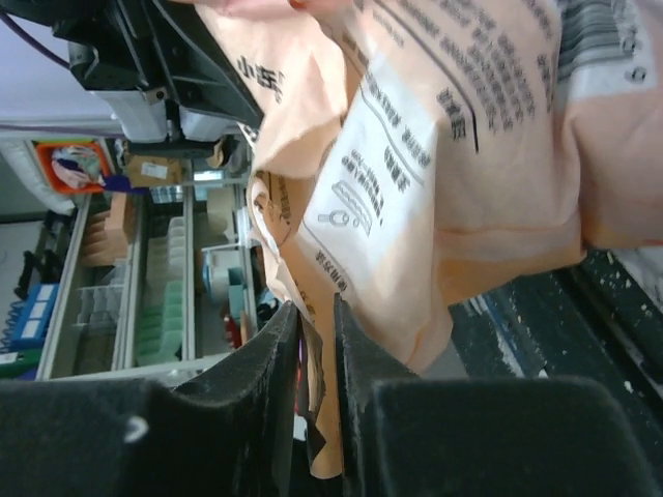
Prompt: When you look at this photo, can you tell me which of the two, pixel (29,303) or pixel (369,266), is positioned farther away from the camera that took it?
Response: Pixel (29,303).

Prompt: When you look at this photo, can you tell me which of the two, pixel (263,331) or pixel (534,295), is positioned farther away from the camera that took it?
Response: Pixel (534,295).

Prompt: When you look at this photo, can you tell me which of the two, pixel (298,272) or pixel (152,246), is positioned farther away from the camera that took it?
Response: Pixel (152,246).

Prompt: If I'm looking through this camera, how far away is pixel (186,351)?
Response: 219 cm.

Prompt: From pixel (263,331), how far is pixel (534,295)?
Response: 19 cm.

